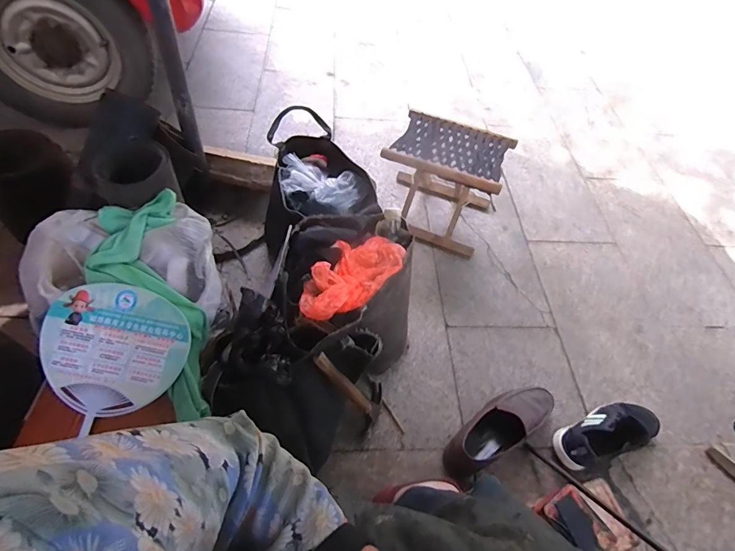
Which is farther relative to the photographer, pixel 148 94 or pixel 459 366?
pixel 148 94

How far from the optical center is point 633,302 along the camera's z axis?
3.780 feet

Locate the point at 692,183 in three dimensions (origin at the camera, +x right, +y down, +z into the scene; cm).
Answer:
(115.8, -32.8, 146.1)

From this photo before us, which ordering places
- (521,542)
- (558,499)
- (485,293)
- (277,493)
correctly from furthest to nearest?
(485,293), (558,499), (521,542), (277,493)

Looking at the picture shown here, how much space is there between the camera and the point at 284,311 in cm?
74.1

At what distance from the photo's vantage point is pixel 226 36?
2.009m

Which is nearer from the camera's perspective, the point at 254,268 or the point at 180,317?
the point at 180,317

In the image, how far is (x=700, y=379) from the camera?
1019 millimetres

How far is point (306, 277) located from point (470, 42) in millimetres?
1771

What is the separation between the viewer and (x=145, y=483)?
218 millimetres

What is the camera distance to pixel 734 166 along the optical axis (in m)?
1.573

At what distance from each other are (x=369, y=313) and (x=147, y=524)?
1.940ft

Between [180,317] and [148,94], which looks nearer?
[180,317]

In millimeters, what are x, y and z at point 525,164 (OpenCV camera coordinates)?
(571, -402, 1471)

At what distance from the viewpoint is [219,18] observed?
2.099m

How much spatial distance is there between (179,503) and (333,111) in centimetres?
157.7

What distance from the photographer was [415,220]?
4.212 feet

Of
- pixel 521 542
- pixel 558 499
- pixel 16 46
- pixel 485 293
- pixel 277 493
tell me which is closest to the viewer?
pixel 277 493

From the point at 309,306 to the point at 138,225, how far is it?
346 millimetres

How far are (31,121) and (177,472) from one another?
1880mm

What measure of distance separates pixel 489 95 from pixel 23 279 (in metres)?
1.679

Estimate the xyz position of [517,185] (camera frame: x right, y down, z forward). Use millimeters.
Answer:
(515, -310, 1399)

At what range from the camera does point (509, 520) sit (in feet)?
1.559
